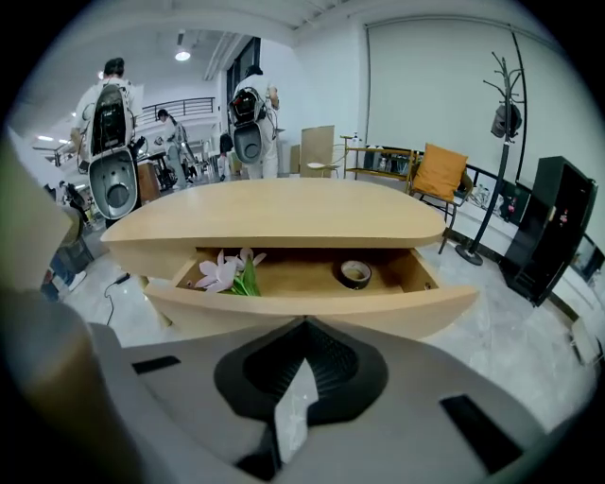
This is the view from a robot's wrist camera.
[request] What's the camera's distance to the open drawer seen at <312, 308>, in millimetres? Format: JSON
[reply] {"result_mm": 108}
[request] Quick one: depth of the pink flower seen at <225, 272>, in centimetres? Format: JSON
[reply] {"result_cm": 18.2}
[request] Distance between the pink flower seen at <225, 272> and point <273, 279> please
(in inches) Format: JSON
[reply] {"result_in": 3.2}
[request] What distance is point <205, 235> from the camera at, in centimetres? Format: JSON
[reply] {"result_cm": 16.1}
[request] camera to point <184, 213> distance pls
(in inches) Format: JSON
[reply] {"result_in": 9.8}
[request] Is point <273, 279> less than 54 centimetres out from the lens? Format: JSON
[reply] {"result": true}
